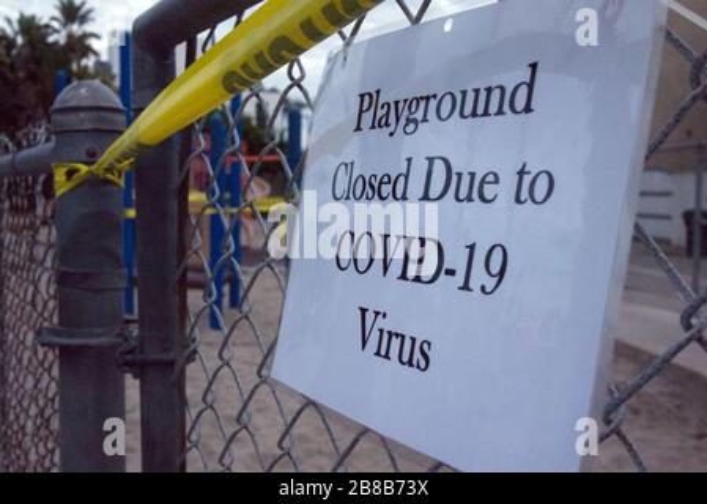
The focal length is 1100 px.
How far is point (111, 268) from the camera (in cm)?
119.1
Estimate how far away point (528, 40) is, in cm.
77.4
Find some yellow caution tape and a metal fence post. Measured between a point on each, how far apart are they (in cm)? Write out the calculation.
Yellow caution tape: at (85, 172), depth ≈ 117.4 cm
Metal fence post: at (158, 271), depth ≈ 109.6 cm
Offset across the image ≈ 13.9 cm
Depth offset = 117.4 − 109.6 = 7.8 cm
Distance = √(offset across the image² + depth offset²) = √(13.9² + 7.8²) = 15.9 cm
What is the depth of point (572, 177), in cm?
74.2
